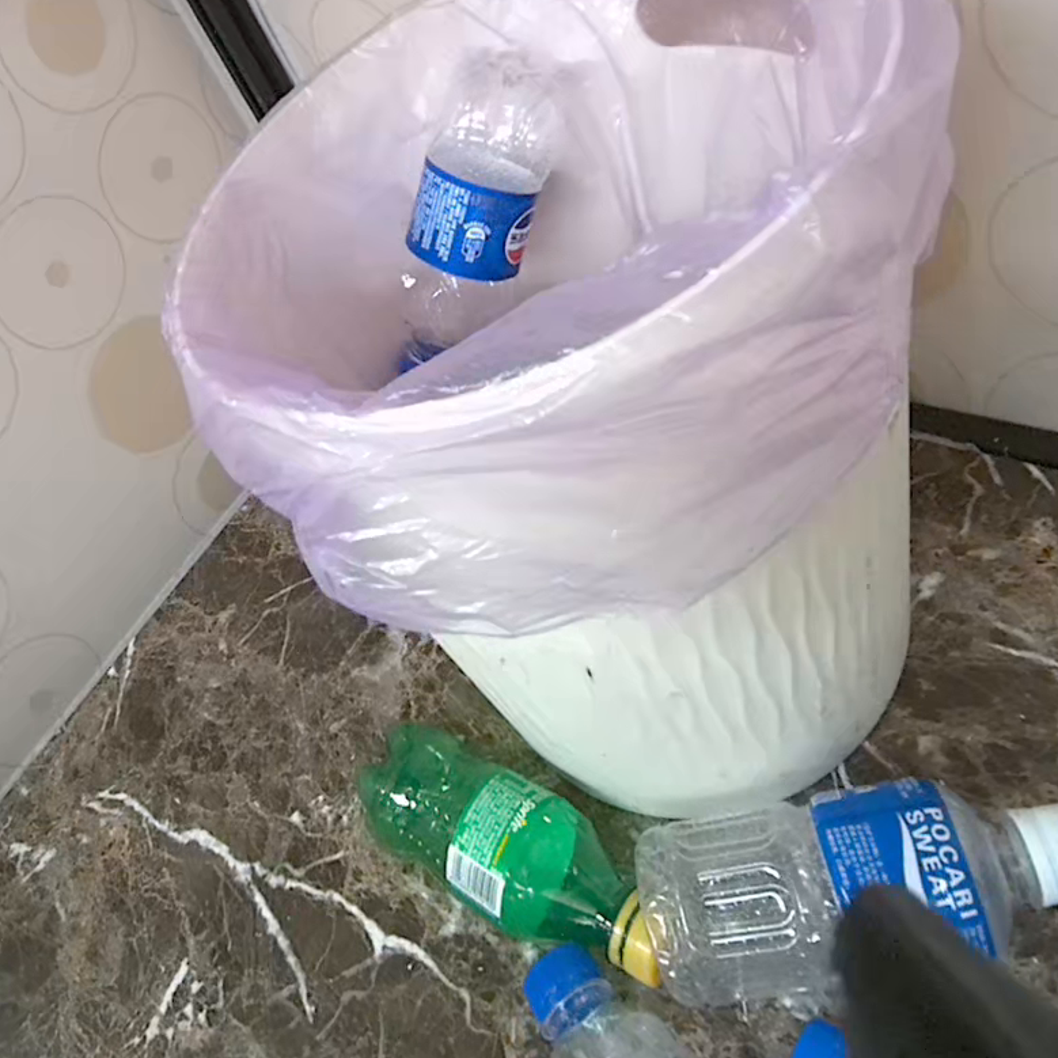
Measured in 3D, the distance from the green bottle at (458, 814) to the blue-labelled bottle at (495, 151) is 0.300 m.
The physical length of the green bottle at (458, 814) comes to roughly 0.130 m.
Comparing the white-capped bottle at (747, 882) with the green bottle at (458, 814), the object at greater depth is the green bottle.
